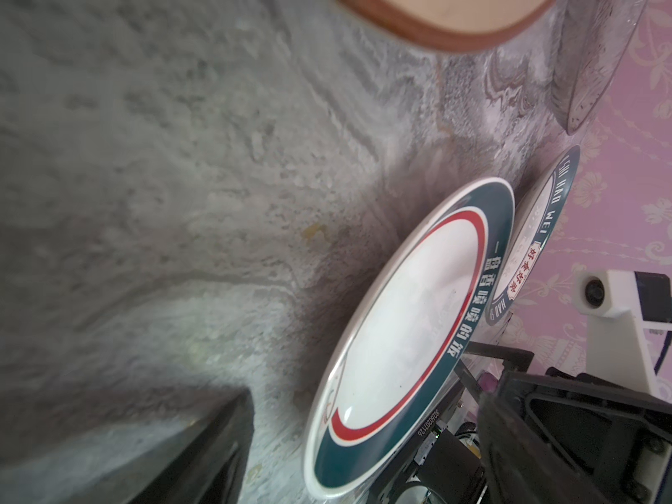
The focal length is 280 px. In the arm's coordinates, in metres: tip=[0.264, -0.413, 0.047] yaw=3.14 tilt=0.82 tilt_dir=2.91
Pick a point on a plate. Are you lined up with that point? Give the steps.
Plate: at (546, 208)
Where the gripper would land if it went straight down: (309, 350)
Gap right in the picture ~ 0.316 m
Gap up in the picture ~ -0.063 m (as if seen from straight overhead; perspective puts the point's pixel above the landing spot)
Picture right, in the arm's axes = (cos(yaw), sin(yaw)) = (cos(3.14), sin(3.14)) = (-1.000, 0.002)
Picture up, in the arm's axes = (-sin(yaw), cos(yaw)) = (-0.002, -1.000)
Move = gap right * picture right + gap up * picture up = 0.316 * (-1.000, 0.002) + (-0.063) * (-0.002, -1.000) = (-0.316, 0.064) m
New position = tip + move = (0.264, -0.413) + (-0.316, 0.064) = (-0.052, -0.349) m
Length of the move = sqrt((-0.316)**2 + 0.064**2) = 0.322 m
Lined up (within 0.02 m)? 0.322 >= 0.02, so no
